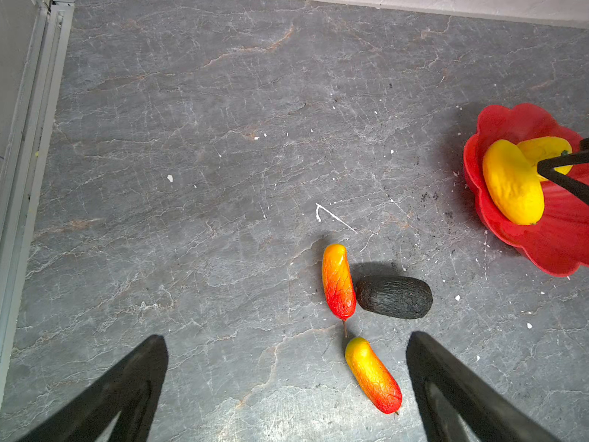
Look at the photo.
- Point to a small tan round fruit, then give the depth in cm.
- no small tan round fruit in this image
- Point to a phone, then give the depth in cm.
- no phone in view
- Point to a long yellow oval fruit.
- (511,184)
